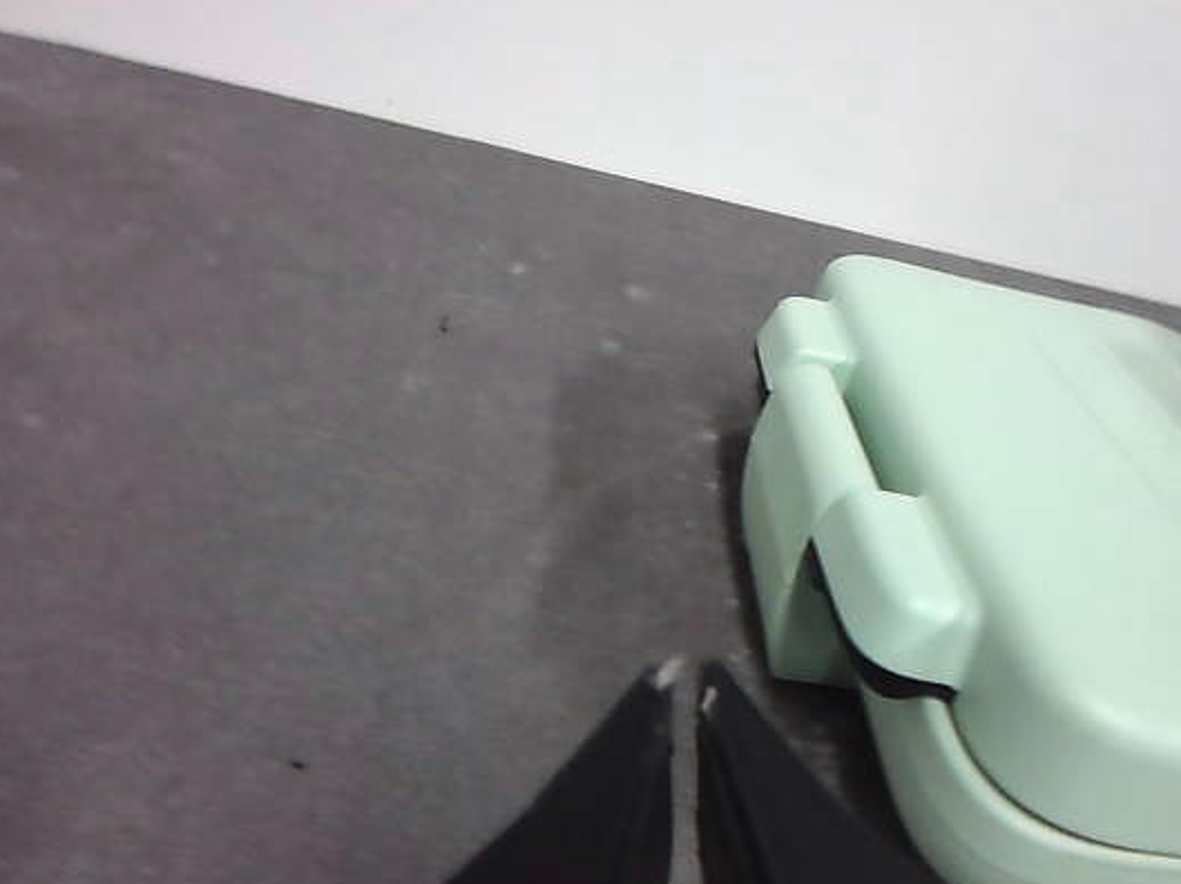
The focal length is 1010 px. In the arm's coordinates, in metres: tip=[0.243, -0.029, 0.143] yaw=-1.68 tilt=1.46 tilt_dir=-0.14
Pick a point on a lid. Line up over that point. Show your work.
Lid: pixel (1146, 570)
Going straight down, the gripper lands: below the picture
Error right in the picture ≈ 0.122 m
Error up in the picture ≈ 0.113 m
Picture right, in the arm's axes = (cos(yaw), sin(yaw)) = (cos(-1.68), sin(-1.68)) = (-0.109, -0.994)
Picture up, in the arm's axes = (-sin(yaw), cos(yaw)) = (0.994, -0.109)
Move = error right · picture right + error up · picture up = 0.122 · (-0.109, -0.994) + 0.113 · (0.994, -0.109) = (0.099, -0.134) m
Goal = tip + move = (0.243, -0.029) + (0.099, -0.134) = (0.342, -0.163) m
Length of the move = √(0.099² + (-0.134)²) = 0.167 m
Lined up before the move (within 0.02 m)? 0.167 ≥ 0.02, so no
